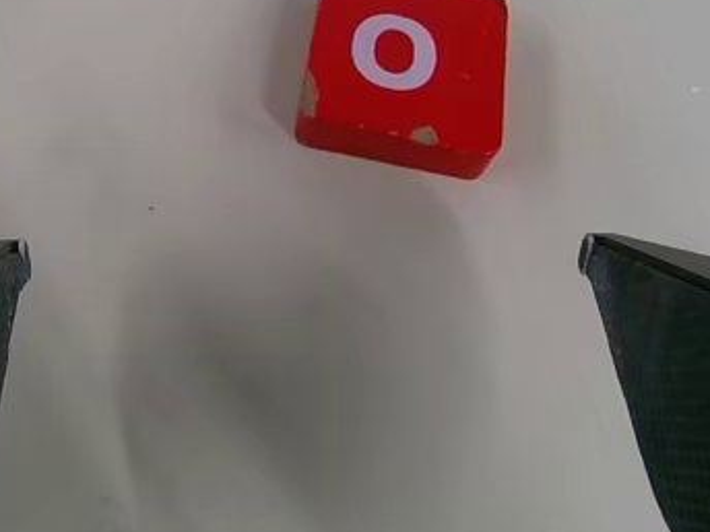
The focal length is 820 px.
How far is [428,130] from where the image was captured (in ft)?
0.396

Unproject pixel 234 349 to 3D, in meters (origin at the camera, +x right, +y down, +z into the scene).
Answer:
(-0.017, 0.011, 0.114)

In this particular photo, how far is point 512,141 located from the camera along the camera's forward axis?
0.434 ft

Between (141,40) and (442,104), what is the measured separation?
49mm

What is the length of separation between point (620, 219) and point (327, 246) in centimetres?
4.6

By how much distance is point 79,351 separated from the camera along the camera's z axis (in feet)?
0.357

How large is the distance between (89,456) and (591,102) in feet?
0.311

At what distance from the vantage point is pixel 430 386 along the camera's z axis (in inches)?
4.61

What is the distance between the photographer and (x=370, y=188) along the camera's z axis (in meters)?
0.125

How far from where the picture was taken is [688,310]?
8.3 centimetres

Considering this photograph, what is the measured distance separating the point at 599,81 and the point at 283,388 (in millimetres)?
74

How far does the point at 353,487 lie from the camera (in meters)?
0.111

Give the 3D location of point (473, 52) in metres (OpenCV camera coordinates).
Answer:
(0.018, -0.033, 0.126)

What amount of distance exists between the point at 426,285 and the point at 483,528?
34 millimetres

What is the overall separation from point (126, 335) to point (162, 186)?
0.90 inches

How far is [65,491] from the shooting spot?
102 mm

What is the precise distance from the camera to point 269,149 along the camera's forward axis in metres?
0.124

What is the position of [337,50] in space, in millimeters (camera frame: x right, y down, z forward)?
(-3, -33, 122)
